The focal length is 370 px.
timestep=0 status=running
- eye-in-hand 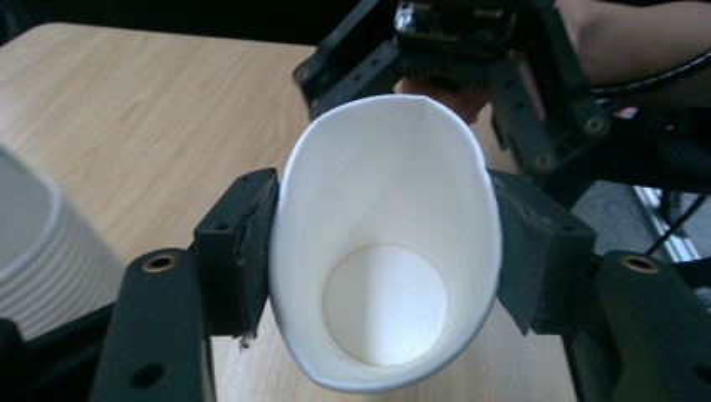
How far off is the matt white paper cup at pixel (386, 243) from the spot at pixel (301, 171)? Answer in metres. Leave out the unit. 0.056
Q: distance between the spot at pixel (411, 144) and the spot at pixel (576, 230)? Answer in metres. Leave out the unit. 0.063
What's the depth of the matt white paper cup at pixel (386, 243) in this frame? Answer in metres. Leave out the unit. 0.149
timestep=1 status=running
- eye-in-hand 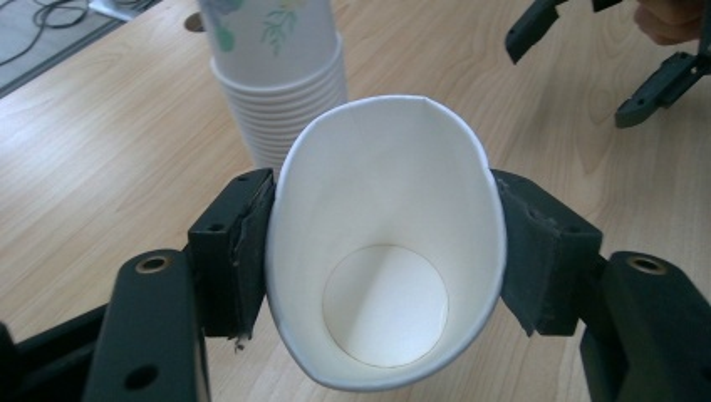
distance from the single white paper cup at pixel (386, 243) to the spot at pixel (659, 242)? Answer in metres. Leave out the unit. 0.199
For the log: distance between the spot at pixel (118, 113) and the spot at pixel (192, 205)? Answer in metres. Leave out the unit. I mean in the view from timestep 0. 0.160
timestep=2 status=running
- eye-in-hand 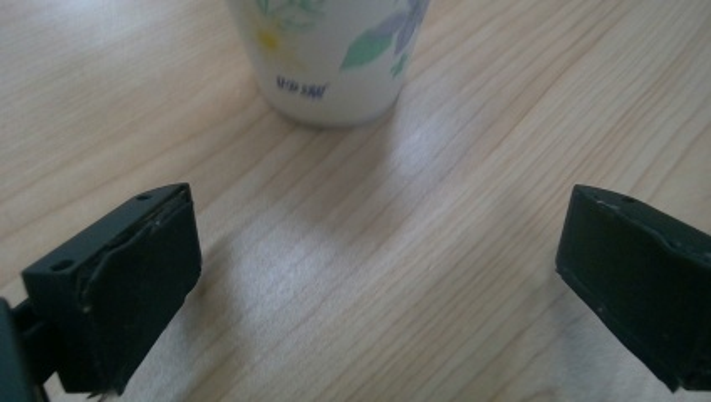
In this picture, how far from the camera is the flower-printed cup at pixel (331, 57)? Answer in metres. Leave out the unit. 0.092
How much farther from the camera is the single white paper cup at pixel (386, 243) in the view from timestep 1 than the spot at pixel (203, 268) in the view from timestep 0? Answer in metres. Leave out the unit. 0.076
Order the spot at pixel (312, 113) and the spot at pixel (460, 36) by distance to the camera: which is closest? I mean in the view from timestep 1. spot at pixel (312, 113)
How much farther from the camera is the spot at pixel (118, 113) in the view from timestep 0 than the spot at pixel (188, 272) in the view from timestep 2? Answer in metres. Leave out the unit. 0.279
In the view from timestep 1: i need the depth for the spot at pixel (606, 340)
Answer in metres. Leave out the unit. 0.068
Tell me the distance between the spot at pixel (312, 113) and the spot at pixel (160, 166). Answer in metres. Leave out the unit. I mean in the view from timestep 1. 0.160
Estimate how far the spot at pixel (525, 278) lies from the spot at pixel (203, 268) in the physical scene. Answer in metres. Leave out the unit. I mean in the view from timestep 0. 0.072
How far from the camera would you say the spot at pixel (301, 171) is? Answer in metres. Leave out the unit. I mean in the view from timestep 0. 0.109
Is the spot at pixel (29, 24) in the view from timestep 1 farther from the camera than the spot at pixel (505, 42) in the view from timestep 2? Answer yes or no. Yes
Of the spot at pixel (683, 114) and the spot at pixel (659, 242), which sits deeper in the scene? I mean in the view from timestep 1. spot at pixel (683, 114)
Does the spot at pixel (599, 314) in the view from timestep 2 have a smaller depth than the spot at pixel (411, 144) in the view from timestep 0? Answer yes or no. Yes
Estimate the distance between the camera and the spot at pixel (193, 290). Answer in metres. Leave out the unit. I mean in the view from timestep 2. 0.099
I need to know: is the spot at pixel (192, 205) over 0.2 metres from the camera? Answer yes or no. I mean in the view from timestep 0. Yes
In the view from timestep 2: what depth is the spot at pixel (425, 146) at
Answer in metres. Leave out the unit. 0.122
